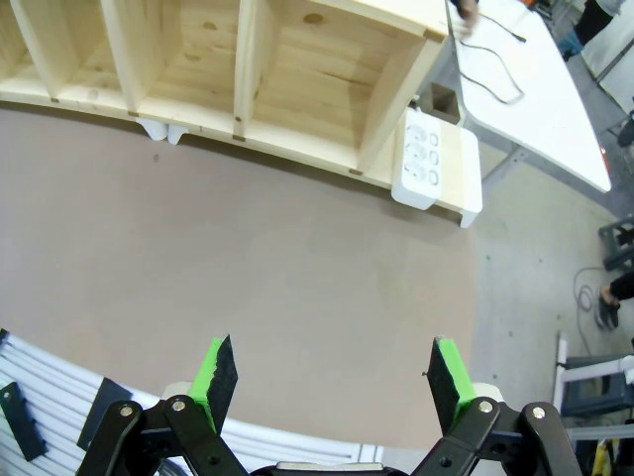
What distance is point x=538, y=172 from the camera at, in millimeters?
2145 mm
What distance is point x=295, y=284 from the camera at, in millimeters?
531 mm
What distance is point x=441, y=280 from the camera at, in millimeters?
587 mm
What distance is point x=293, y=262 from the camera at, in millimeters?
544 mm
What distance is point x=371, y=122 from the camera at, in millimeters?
515 mm
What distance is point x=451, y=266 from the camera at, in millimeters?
602 mm
